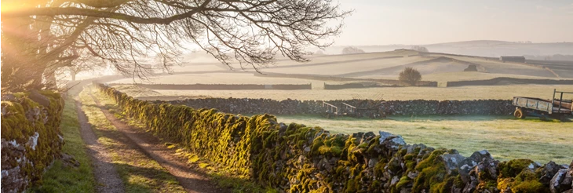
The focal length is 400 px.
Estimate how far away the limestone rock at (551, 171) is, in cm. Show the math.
Endpoints: (541, 182), (560, 164)
Real span ≈ 26.9 cm
Apparent span = √((560 - 541)² + (182 - 164)²) = 26 px
Depth = focal length · real span / apparent span = 400 · 26.9 / 26 = 413.8 cm
